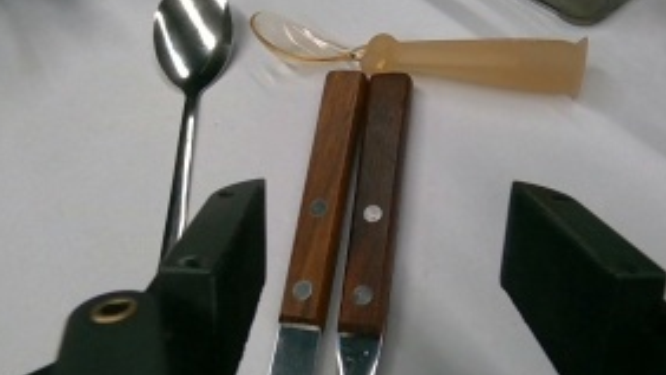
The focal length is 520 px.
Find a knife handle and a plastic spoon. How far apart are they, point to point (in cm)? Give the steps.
Knife handle: at (343, 97), depth ≈ 18.7 cm
Plastic spoon: at (539, 67), depth ≈ 17.7 cm
Offset in the image plane ≈ 6.8 cm
Depth offset = 18.7 - 17.7 = 1.0 cm
Distance = √(offset in the image plane² + depth offset²) = √(6.8² + 1.0²) = 6.9 cm
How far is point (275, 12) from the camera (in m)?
0.24
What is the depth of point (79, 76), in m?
0.24
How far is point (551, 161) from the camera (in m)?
0.17
